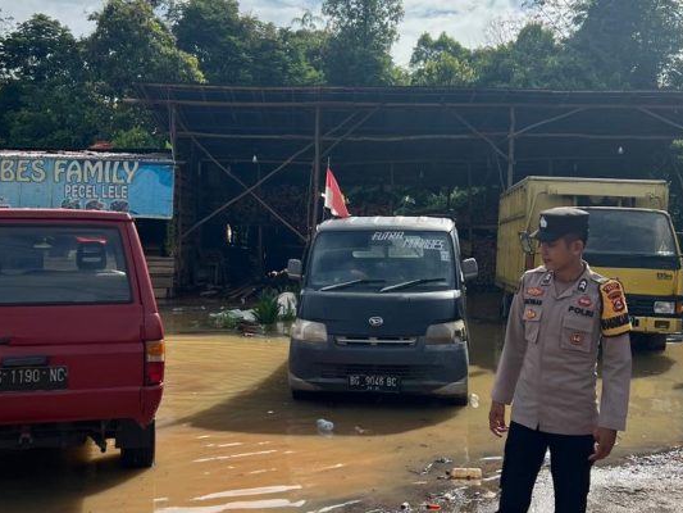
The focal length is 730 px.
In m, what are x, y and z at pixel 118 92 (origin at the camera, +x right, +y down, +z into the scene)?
(-8.39, -6.15, 27.54)

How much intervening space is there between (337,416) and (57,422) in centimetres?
306

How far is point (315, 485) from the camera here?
5.12 metres

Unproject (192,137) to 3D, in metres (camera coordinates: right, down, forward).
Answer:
(-3.67, -2.93, 18.07)

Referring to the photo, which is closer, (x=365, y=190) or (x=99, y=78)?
(x=365, y=190)

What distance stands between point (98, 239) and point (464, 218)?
1689cm

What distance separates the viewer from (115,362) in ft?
14.8

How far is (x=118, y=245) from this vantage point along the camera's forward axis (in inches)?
189

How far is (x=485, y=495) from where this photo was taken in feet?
16.2

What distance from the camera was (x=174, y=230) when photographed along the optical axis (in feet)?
60.2

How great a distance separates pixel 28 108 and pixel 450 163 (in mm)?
16101

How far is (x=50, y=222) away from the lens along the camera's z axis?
4.72 meters

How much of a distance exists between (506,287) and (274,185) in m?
9.80

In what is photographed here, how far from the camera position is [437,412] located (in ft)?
23.5

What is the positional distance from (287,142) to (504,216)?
23.6ft

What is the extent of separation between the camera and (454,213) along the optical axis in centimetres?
1942

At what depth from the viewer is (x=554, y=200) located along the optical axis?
11448mm

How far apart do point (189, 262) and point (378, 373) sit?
13.5 metres

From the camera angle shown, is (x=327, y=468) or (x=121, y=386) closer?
(x=121, y=386)

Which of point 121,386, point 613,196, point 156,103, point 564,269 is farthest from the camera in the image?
point 156,103

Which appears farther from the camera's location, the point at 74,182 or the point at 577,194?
the point at 74,182

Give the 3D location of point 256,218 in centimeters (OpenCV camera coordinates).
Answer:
(-244, -109, 2112)

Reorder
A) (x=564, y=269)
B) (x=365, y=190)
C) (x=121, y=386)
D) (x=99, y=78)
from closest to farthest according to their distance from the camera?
(x=564, y=269) < (x=121, y=386) < (x=365, y=190) < (x=99, y=78)
